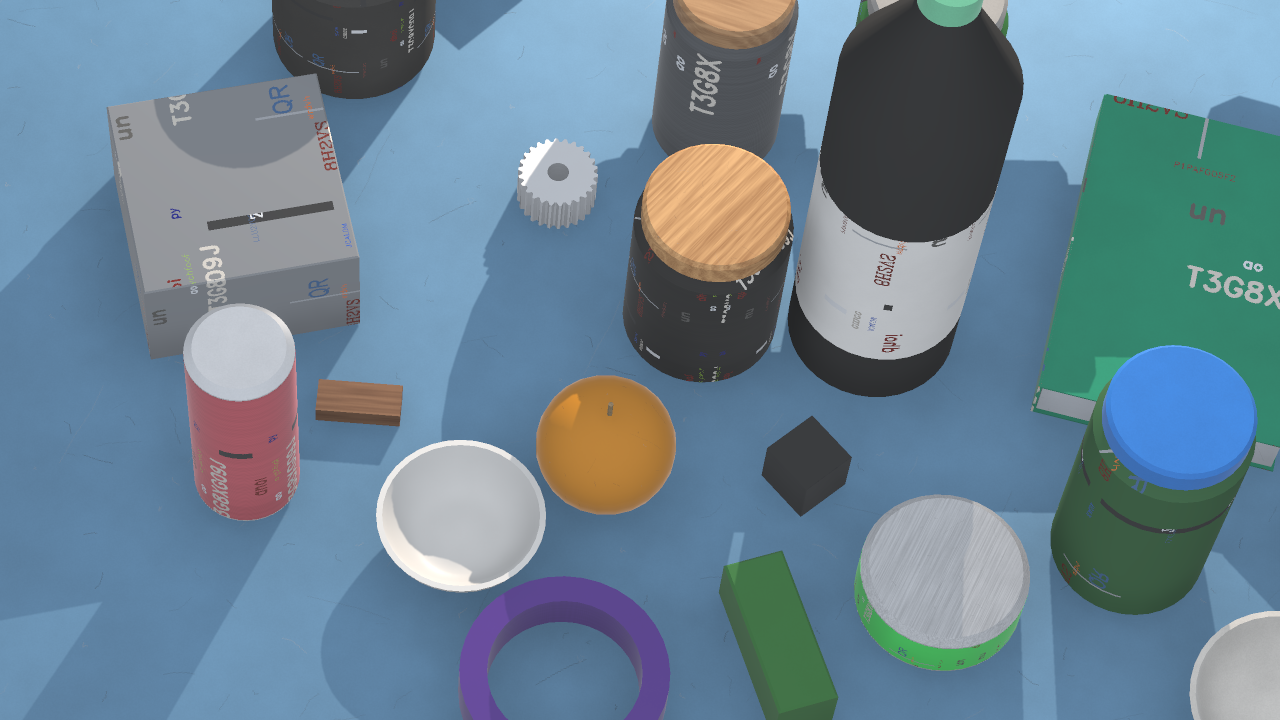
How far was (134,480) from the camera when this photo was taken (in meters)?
1.820

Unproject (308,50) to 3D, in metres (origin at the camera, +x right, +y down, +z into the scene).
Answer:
(-0.175, -0.164, 1.905)

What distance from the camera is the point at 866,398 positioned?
73.66 inches

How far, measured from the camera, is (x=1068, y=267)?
6.191 ft

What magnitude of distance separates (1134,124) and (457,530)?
1.420 feet

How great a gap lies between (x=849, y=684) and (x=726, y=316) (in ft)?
0.635

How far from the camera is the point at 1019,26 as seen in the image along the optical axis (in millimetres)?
1993

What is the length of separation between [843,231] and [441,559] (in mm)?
262

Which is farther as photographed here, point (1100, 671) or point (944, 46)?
point (1100, 671)

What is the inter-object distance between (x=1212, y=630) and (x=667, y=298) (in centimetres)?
32.3

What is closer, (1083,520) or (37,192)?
(1083,520)

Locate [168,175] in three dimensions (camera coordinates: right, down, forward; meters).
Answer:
(-0.240, -0.094, 1.830)

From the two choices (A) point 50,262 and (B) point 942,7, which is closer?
(B) point 942,7

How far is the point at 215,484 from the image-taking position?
5.845 feet

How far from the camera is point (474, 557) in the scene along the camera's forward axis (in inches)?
71.13

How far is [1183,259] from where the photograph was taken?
189.4 centimetres

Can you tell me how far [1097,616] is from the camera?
5.964 ft
